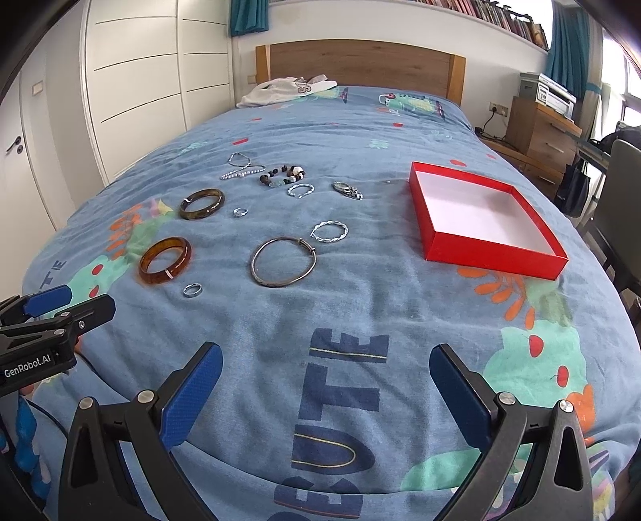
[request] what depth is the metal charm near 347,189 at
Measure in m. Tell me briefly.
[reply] Measured from the camera, the metal charm near 347,189 is 0.348 m away.
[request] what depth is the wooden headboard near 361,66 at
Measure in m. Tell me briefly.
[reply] Measured from the camera, the wooden headboard near 361,66 is 1.290 m away.
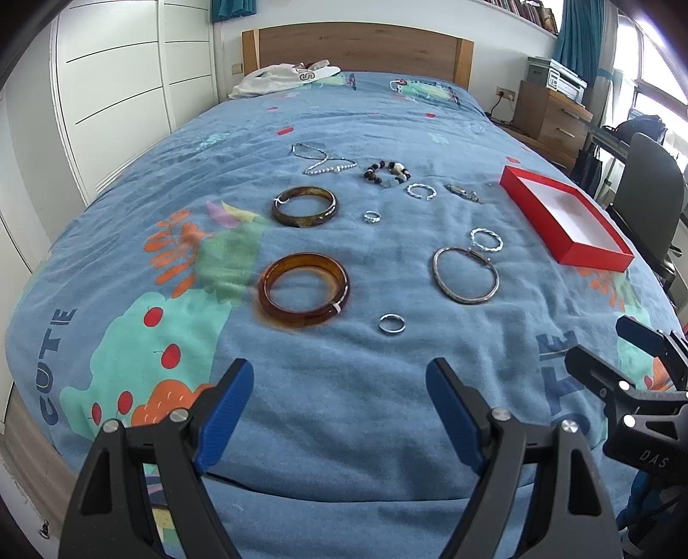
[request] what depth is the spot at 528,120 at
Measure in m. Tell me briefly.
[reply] Measured from the camera, the spot at 528,120 is 1.236 m away.
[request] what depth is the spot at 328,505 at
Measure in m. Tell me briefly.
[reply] Measured from the camera, the spot at 328,505 is 0.122 m away.
